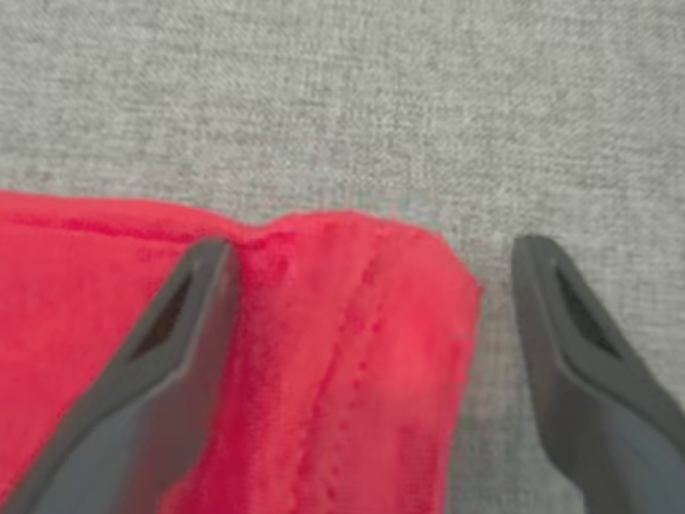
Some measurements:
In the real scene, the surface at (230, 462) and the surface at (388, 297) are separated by 3.0 cm, point to point.
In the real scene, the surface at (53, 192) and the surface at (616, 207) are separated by 8.3 cm, point to point.
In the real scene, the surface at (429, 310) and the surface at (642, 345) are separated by 3.1 cm, point to point.
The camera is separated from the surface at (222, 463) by 9.8 cm.
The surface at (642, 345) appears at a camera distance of 10.5 cm.
